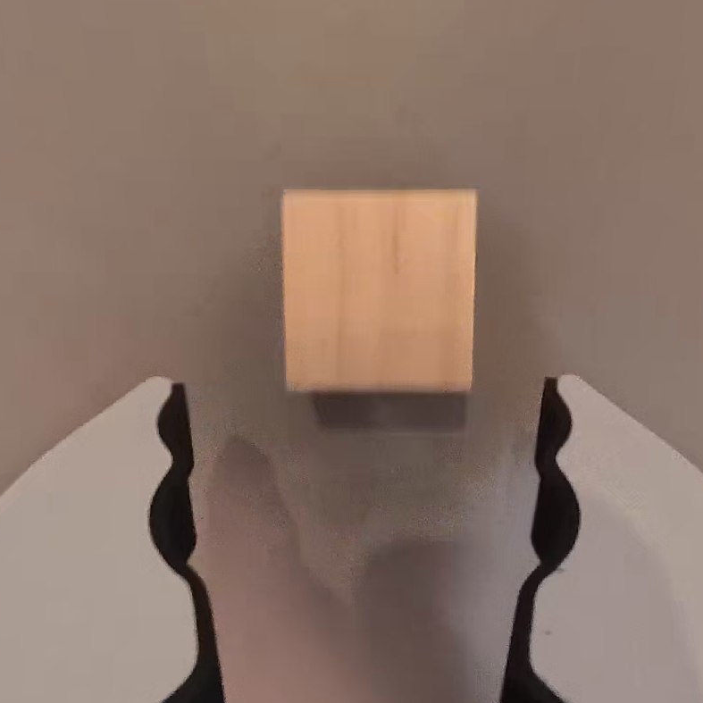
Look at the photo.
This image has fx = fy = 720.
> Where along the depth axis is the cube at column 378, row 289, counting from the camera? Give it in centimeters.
14.6
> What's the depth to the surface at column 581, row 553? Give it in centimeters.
8.3
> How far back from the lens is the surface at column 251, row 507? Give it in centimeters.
19.2
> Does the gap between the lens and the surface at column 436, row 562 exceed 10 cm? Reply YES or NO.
YES
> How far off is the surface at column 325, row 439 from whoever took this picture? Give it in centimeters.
18.9
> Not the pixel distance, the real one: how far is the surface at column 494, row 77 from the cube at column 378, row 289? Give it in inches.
2.7
